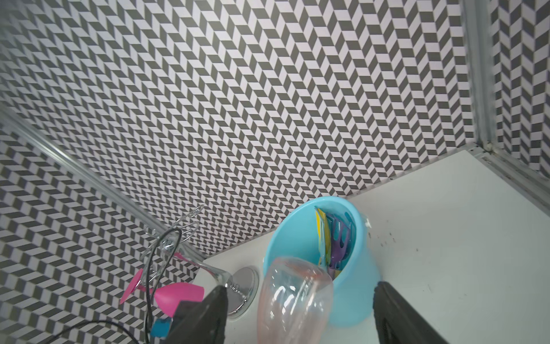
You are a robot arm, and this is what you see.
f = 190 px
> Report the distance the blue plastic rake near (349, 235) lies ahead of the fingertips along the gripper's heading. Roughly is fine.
About 10in along the axis.
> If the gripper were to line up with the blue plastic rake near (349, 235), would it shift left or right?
That's right.
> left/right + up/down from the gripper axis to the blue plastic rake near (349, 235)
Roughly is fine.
The gripper should go 5in to the right and 7in down.
